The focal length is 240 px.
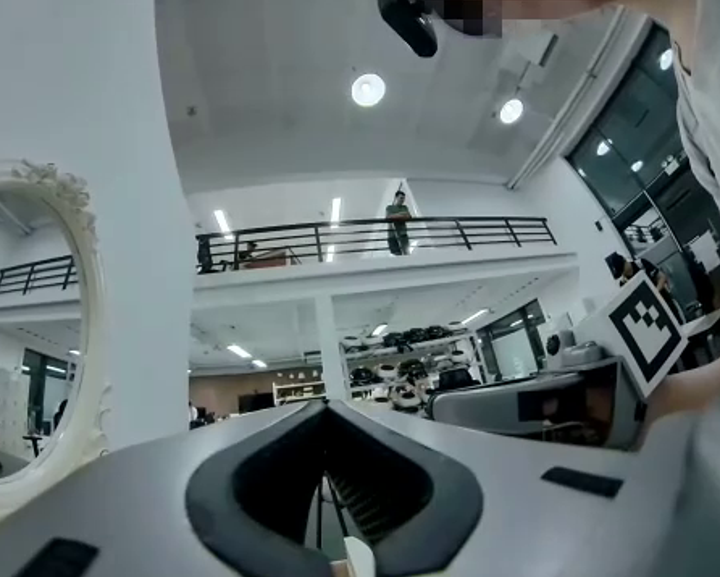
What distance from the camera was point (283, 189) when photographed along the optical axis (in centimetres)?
412.2

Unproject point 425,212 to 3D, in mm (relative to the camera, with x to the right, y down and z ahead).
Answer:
(1189, -1346, 4238)

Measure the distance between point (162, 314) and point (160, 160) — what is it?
67.5cm

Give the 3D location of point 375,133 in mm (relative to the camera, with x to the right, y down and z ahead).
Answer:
(318, -2576, 3656)

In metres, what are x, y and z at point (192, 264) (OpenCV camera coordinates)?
(-0.942, -0.136, 1.174)

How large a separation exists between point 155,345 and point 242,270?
2.545m

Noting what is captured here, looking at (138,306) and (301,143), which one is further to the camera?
(301,143)

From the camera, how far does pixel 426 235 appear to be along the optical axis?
13.078 ft

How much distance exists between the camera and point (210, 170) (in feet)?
11.970

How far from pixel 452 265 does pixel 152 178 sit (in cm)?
361.9

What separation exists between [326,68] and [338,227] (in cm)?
246.4

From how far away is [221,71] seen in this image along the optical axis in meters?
2.441

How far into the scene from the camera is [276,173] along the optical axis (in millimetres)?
3946

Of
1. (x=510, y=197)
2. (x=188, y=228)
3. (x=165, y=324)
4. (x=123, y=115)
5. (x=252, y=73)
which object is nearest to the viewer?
(x=123, y=115)

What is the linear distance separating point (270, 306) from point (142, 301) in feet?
8.151

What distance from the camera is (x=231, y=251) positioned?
11.402 feet

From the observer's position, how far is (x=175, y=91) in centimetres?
241.7

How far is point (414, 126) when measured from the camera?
11.932ft

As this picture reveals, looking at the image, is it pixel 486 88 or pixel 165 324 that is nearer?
pixel 165 324

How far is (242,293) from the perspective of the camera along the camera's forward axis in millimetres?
3028

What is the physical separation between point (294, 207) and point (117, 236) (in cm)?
418.0

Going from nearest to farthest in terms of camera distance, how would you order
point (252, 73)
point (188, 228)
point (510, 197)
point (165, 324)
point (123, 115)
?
point (123, 115) → point (165, 324) → point (188, 228) → point (252, 73) → point (510, 197)
